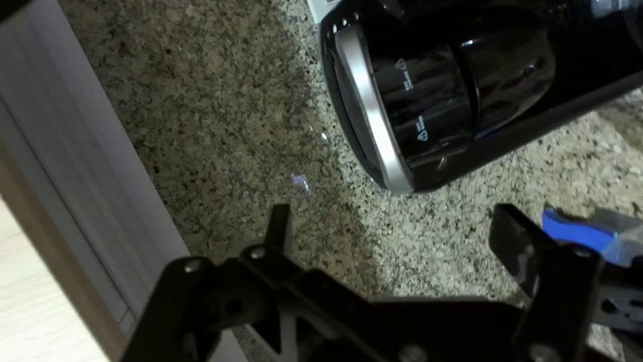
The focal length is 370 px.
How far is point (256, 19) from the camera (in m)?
0.53
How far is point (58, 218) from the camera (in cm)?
37.2
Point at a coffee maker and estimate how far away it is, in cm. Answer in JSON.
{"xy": [460, 76], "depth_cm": 24.0}
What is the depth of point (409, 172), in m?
0.24
